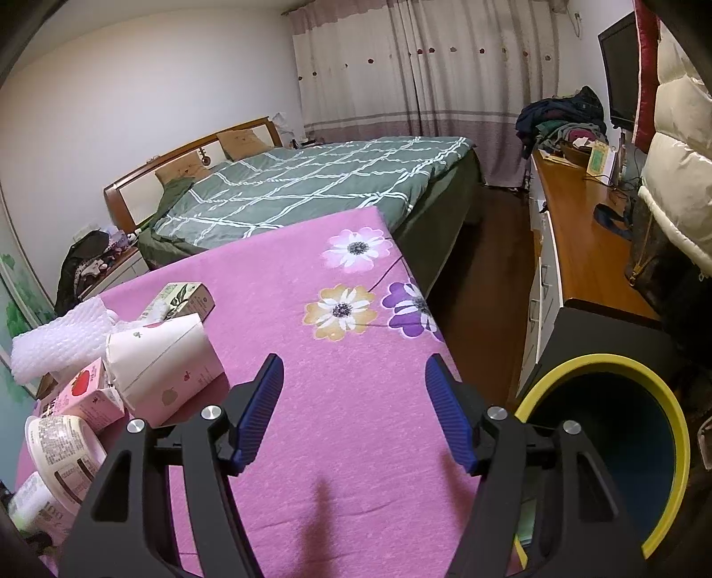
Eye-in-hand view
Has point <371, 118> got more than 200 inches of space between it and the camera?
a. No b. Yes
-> a
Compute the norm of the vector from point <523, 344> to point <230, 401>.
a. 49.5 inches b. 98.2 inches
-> a
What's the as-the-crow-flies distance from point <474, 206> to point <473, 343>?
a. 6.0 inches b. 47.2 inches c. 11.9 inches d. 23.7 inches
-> b
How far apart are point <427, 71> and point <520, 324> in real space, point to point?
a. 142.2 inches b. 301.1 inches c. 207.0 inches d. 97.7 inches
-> d
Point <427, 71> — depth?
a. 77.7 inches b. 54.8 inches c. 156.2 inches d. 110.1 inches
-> a
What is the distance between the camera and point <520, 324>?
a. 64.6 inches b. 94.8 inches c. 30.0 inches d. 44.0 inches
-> d
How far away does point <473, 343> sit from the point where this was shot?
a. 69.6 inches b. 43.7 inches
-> b
